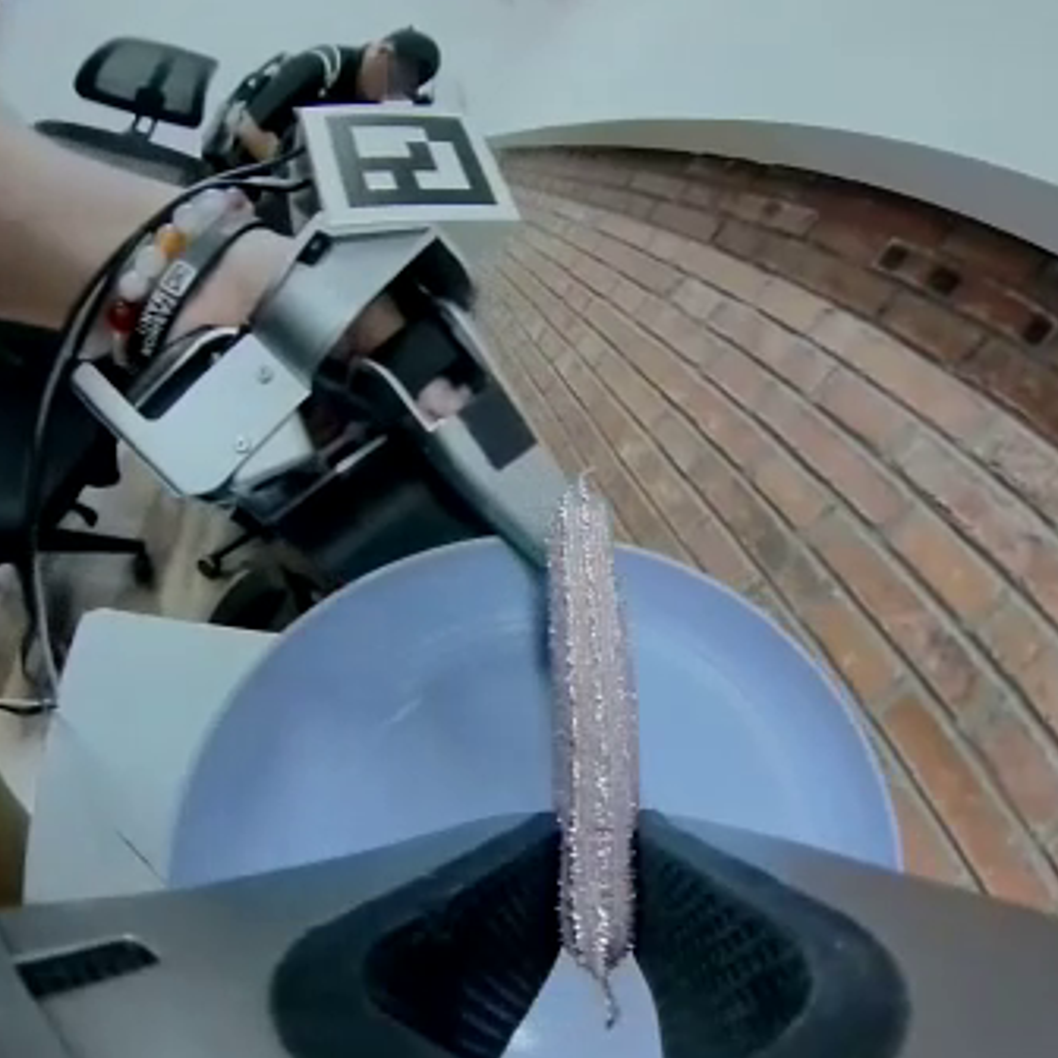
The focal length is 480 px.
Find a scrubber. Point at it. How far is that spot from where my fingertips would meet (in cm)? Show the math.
Where the fingertips would meet: pixel (564, 804), depth ≈ 10.7 cm
Scrubber: pixel (590, 713), depth ≈ 11.0 cm
Ahead = object depth - fingertip depth = 11.0 - 10.7 = 0.3 cm
Right of the fingertips ≈ 0.6 cm
Down from the fingertips ≈ -2.2 cm
Straight-line distance = sqrt(ahead^2 + right^2 + down^2) = sqrt(0.3^2 + 0.6^2 + (-2.2)^2) = 2.3 cm
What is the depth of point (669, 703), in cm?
19.6
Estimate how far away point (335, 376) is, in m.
0.14
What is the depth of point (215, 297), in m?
0.12
